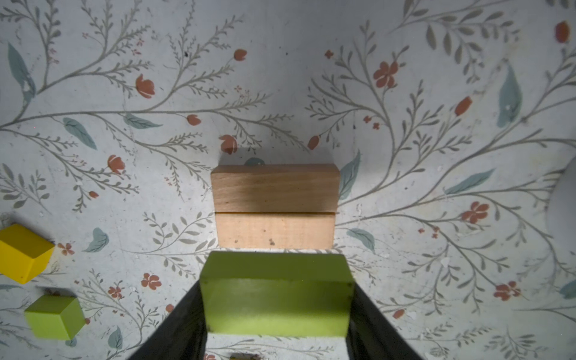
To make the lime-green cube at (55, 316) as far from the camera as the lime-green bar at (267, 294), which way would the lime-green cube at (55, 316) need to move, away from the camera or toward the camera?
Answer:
toward the camera
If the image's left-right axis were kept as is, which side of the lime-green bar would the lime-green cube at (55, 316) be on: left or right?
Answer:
left
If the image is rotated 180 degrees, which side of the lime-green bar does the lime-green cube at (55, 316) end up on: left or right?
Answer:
right
